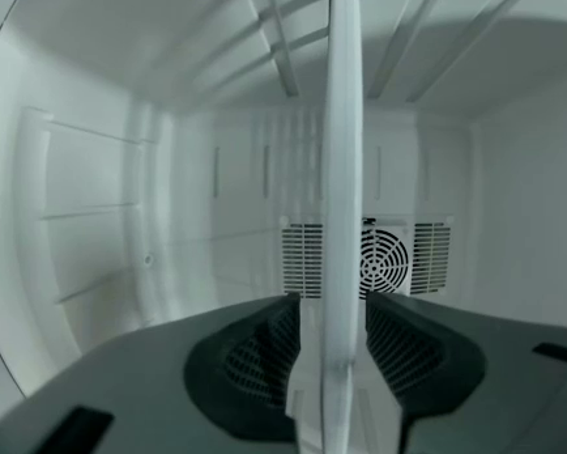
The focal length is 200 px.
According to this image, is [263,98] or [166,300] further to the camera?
[166,300]

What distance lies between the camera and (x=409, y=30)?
63 mm

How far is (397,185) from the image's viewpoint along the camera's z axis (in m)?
0.18

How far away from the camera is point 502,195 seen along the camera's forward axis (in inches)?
4.75

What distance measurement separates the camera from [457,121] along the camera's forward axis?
0.15 metres

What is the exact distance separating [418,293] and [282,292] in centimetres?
16.0

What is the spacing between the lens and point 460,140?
15.4 centimetres

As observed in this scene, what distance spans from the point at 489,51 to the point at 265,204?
0.23 m

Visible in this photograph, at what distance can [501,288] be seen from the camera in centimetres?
12.6

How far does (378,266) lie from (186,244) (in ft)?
0.73

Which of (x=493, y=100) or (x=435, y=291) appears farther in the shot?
(x=435, y=291)

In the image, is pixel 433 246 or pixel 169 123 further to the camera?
pixel 169 123

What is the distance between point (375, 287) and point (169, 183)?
263 mm

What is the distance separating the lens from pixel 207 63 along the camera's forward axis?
12.0 cm

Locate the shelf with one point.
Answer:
(342,189)

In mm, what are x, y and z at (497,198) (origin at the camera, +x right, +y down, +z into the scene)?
(218, -22, 128)

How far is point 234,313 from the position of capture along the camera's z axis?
0.08m

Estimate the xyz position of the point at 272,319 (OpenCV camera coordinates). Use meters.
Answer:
(-0.005, 0.038, 0.080)
